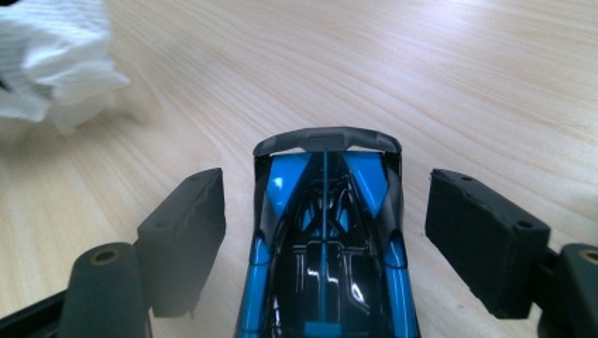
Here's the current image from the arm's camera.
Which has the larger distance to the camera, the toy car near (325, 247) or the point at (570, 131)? The point at (570, 131)
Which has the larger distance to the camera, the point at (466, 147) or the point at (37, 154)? The point at (37, 154)
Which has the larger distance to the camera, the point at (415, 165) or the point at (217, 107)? The point at (217, 107)
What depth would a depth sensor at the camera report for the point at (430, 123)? 18.7cm
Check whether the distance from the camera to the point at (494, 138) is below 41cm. Yes
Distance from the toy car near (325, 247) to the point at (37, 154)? 22.5cm
